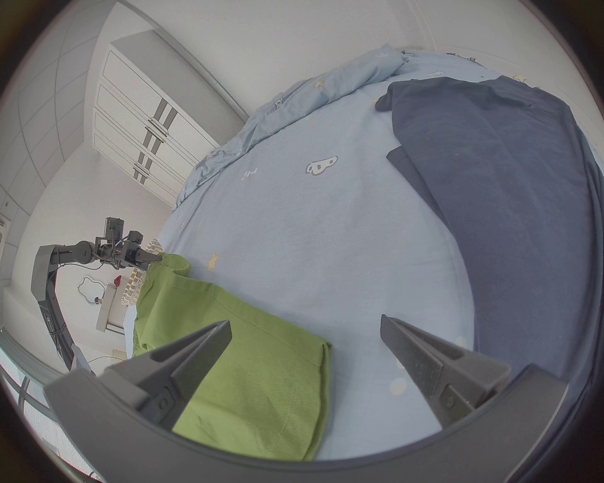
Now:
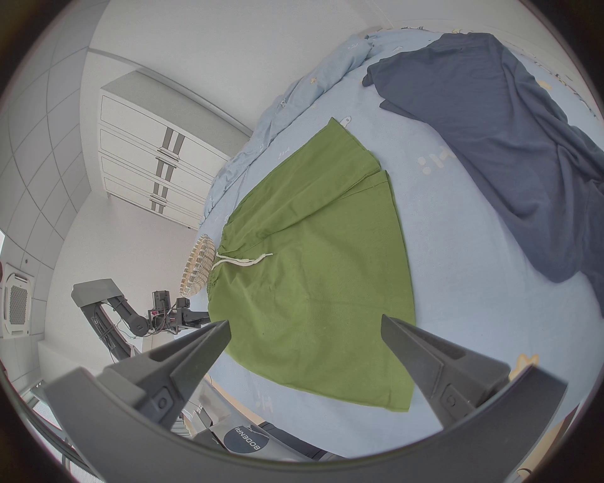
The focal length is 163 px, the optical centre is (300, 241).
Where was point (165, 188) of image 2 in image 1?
[150, 160]
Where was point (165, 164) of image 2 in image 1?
[153, 136]
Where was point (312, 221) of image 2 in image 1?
hidden
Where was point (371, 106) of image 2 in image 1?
[374, 148]
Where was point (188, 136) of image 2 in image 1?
[181, 112]
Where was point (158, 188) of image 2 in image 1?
[143, 158]
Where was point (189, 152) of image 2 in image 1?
[178, 129]
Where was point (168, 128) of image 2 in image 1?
[163, 100]
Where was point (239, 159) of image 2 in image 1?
[217, 156]
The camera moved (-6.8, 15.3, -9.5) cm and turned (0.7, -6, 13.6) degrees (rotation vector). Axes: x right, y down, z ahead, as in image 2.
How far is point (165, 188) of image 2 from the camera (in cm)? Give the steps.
In image 1: (150, 160)
Lens distortion: too large to triangulate
Depth ≈ 152.1 cm
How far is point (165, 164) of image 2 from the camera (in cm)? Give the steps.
In image 1: (153, 136)
Lens distortion: too large to triangulate
Depth ≈ 125.6 cm
